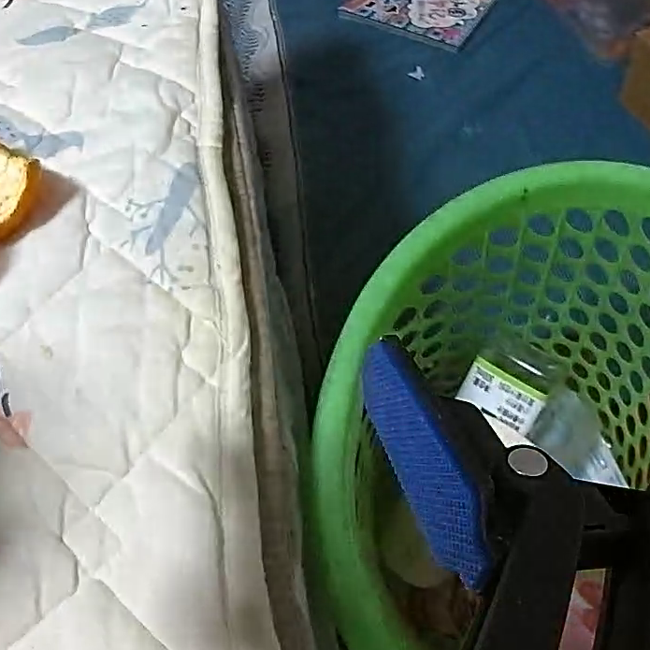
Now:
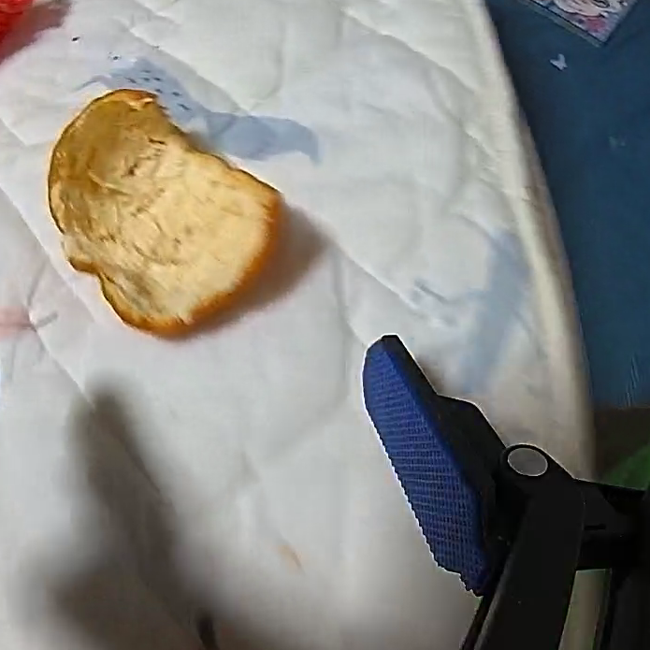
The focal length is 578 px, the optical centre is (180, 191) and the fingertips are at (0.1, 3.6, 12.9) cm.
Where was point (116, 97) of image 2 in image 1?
out of view
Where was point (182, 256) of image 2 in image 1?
[2, 211]
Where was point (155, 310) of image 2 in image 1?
out of view
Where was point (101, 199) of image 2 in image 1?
out of view
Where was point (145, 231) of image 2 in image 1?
out of view
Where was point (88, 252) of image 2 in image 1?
out of view
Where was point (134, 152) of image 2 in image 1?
out of view
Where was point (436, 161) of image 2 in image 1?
[150, 134]
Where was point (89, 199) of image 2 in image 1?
out of view
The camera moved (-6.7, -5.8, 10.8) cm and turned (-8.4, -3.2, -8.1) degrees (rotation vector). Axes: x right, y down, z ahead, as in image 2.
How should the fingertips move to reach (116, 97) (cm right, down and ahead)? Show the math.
In image 1: out of view, so can't triangulate
Depth ≈ 16.4 cm
Right of the camera = (x − centre x) × depth ÷ focal length = (116 − 180) × 16.4 ÷ 578 = -1.8 cm
Down from the camera = (y − centre y) × depth ÷ focal length = (97 − 191) × 16.4 ÷ 578 = -2.7 cm
From the fingertips = (right, down, depth) − fingertips = (-1.8, -2.7, 16.4) − (0.1, 3.6, 12.9) = (-1.9, -6.3, 3.5) cm
Would the fingertips close on that exact spot? no
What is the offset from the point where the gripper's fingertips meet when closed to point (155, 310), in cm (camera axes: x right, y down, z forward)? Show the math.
In image 1: out of view, so can't triangulate
Depth ≈ 13.7 cm
Right of the camera = (x − centre x) × depth ÷ focal length = (155 − 180) × 13.7 ÷ 578 = -0.6 cm
Down from the camera = (y − centre y) × depth ÷ focal length = (310 − 191) × 13.7 ÷ 578 = 2.8 cm
From the fingertips = (right, down, depth) − fingertips = (-0.6, 2.8, 13.7) − (0.1, 3.6, 12.9) = (-0.7, -0.8, 0.8) cm
Would the fingertips close on that exact spot? maybe
